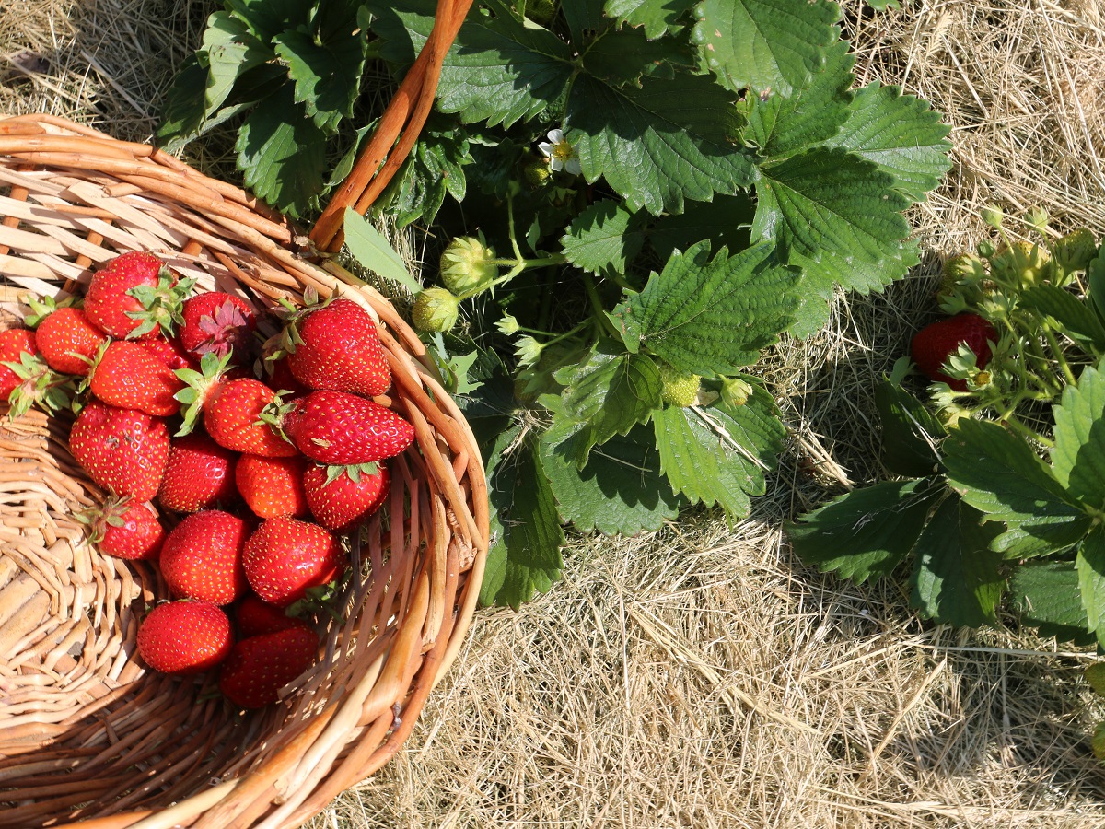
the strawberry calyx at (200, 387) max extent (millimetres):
34
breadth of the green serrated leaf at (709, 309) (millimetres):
58
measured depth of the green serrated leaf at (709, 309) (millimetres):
386
